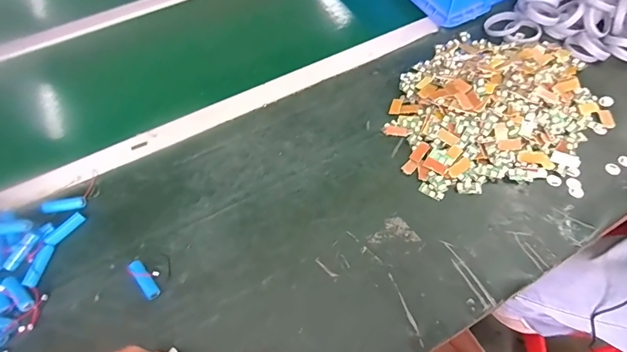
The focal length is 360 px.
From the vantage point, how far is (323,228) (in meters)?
0.458

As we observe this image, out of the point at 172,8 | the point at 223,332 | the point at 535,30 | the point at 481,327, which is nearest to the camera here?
the point at 223,332

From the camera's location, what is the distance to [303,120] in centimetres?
54.5

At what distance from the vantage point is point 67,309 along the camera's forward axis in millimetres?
424

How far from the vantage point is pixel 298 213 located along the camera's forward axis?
1.546ft

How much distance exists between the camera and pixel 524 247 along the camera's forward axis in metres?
0.423

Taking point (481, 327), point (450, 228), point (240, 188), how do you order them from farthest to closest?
1. point (481, 327)
2. point (240, 188)
3. point (450, 228)

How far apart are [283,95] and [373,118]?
15.2 centimetres

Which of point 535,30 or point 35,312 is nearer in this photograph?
point 35,312

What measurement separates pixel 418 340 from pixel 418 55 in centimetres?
44.6

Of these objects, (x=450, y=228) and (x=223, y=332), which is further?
(x=450, y=228)

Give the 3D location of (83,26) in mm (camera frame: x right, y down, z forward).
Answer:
(-430, -280, 682)

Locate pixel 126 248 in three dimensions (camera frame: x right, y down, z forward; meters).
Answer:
(-0.232, 0.090, 0.454)

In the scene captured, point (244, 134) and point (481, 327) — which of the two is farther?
point (481, 327)

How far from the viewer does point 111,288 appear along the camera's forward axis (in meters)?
0.433

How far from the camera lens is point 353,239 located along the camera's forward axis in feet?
1.470

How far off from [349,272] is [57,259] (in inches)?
14.14

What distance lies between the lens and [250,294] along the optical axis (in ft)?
1.375

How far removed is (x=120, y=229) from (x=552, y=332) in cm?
91.0

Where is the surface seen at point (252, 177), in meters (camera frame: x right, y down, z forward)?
(-0.084, 0.002, 0.503)

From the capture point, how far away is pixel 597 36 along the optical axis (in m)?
0.576

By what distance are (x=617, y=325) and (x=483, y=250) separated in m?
0.317

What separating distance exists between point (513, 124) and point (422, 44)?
0.728 ft
